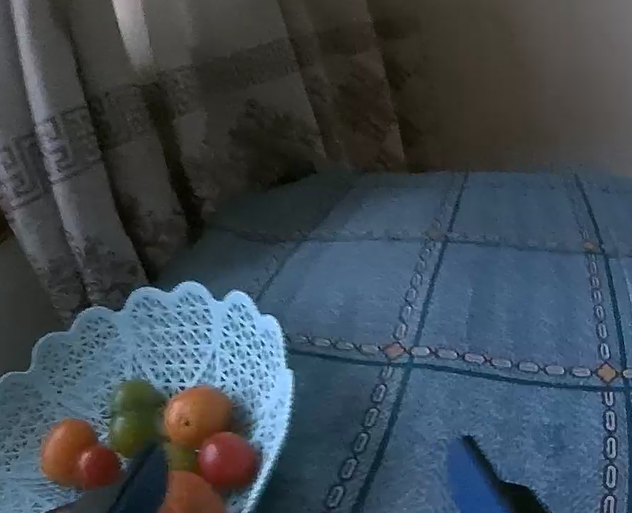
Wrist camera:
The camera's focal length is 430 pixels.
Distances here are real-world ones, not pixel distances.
<question>Please estimate how far point (349, 350) lies from point (303, 100).</question>
<answer>16.5 inches</answer>
<question>Which sits further from the lens, point (146, 311) or point (621, 42)?</question>
<answer>Point (621, 42)</answer>
<question>What's the range from the camera to point (348, 251)?</question>
<answer>14.0 inches</answer>
<question>Of point (349, 350) and point (556, 79), which one is farther from the camera?</question>
<answer>Point (556, 79)</answer>
<question>At what distance from the camera does point (303, 100) appear?</question>
<answer>22.6 inches</answer>
<question>I want to know how far point (348, 251) is from point (146, 311).</question>
<answer>6.6 inches</answer>
<question>Where along the depth axis is point (77, 100), counting from the camera?</question>
<answer>11.0 inches</answer>
<question>distance between point (77, 100) and point (621, 42)?</question>
<answer>42.3 inches</answer>
